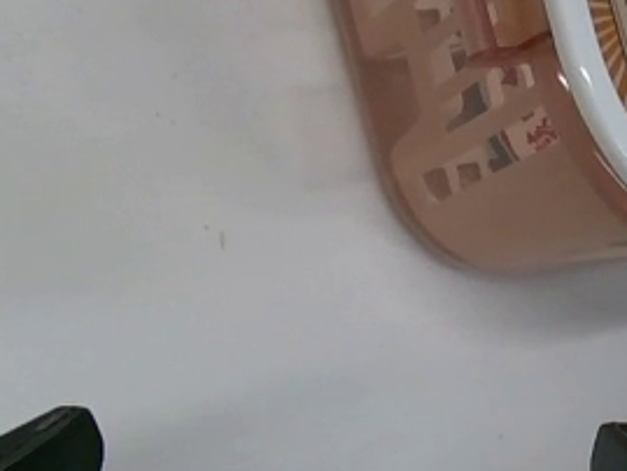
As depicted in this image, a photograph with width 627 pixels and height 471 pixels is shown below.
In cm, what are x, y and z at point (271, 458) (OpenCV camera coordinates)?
(-1.8, 9.5, 38.6)

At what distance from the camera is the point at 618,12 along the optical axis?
406mm

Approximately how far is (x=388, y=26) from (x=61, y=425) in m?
0.303

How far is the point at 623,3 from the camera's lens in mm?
403

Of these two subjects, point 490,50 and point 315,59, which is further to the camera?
point 315,59

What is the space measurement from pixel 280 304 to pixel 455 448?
0.367ft

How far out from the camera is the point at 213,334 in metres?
0.387

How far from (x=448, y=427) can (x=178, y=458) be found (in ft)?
0.444

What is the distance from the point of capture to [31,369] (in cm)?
35.0

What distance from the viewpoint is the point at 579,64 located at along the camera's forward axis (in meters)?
0.290

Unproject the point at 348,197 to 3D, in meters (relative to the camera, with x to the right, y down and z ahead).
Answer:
(0.017, -0.017, 0.434)

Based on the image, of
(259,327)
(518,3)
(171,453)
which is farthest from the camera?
(259,327)

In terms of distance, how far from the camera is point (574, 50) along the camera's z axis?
11.42 inches

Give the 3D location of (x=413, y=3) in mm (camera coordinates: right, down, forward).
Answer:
(41, -94, 382)

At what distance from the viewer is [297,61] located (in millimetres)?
437

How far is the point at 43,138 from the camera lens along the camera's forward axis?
0.373 metres

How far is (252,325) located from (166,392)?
4.8cm

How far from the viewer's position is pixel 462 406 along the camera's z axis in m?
0.437

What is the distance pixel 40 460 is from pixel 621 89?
0.345 metres

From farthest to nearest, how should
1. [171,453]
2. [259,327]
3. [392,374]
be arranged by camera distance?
[392,374] → [259,327] → [171,453]

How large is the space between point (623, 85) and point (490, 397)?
0.160 m

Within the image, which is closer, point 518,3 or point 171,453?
point 518,3
